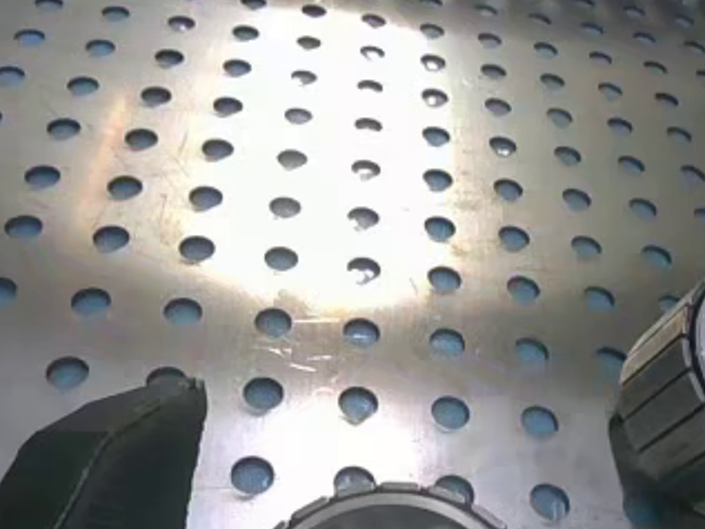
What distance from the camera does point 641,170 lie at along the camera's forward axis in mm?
204

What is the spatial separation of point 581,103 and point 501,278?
7.1 cm

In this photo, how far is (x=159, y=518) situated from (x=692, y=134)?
0.566 feet

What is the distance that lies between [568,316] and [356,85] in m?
0.08

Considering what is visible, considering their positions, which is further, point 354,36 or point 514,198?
point 354,36

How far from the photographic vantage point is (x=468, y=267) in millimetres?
170

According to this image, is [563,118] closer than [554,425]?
No

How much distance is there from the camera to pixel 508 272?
0.17 m

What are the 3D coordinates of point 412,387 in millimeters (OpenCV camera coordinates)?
(10, 21, 148)

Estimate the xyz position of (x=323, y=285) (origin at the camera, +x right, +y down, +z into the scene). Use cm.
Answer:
(-0.5, 0.4, 16.2)

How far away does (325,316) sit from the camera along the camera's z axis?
0.16m

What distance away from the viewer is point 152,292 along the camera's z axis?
15.5 centimetres

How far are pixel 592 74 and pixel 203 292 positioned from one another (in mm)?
127

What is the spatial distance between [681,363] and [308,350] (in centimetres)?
6.1

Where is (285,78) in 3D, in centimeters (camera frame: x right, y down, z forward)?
(-1.5, -4.3, 20.8)

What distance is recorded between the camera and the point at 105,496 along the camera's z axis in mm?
77

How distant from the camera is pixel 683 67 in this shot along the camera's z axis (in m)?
0.24

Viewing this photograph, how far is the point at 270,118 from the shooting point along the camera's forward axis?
196mm

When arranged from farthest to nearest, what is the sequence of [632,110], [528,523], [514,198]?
[632,110] > [514,198] > [528,523]

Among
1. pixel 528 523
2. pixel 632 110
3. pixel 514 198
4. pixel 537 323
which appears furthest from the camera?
pixel 632 110

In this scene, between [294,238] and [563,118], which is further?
[563,118]

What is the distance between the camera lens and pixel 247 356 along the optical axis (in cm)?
14.8

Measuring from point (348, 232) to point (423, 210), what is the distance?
0.71 inches
